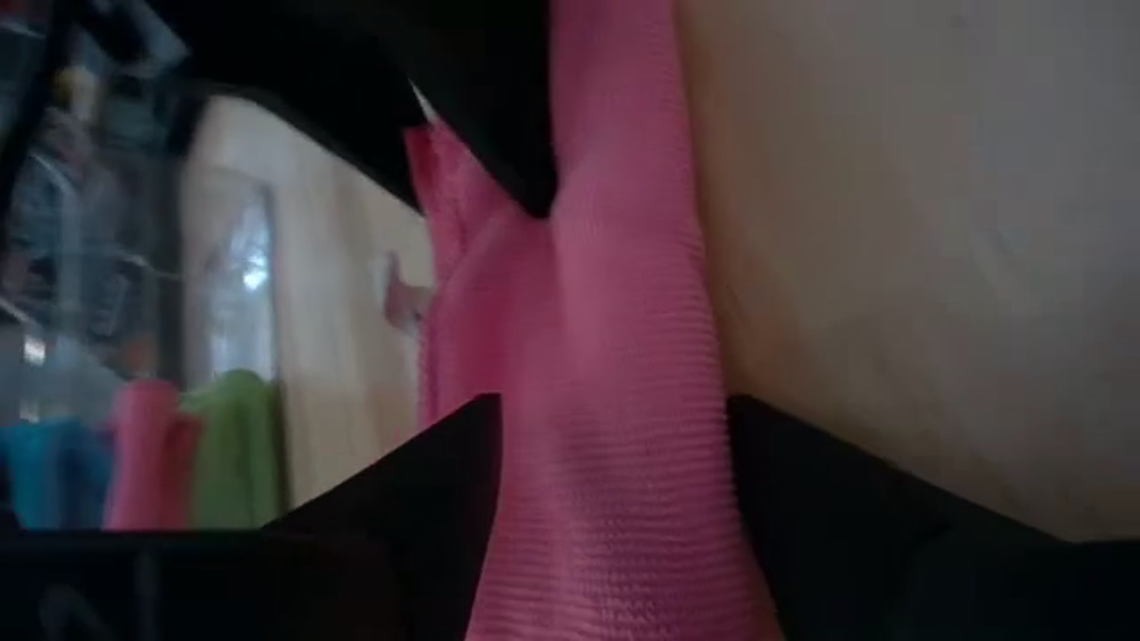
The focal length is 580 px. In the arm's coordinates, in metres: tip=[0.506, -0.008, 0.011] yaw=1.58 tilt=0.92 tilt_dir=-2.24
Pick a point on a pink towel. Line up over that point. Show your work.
Pink towel: at (606, 357)
Going straight down, the gripper lands at: (629, 426)
Offset right in the image ≈ -0.006 m
Offset up in the image ≈ 0.014 m
Image right, in the arm's axes = (cos(yaw), sin(yaw)) = (cos(1.58), sin(1.58)) = (-0.009, 1.000)
Image up, in the arm's axes = (-sin(yaw), cos(yaw)) = (-1.000, -0.009)
Move = offset right × image right + offset up × image up = -0.006 × (-0.009, 1.000) + 0.014 × (-1.000, -0.009) = (-0.014, -0.006) m
Target = tip + move = (0.506, -0.008) + (-0.014, -0.006) = (0.492, -0.014) m
Length of the move = √((-0.014)² + (-0.006)²) = 0.015 m
Lined up to begin with (within 0.02 m)? 0.015 < 0.02, so yes
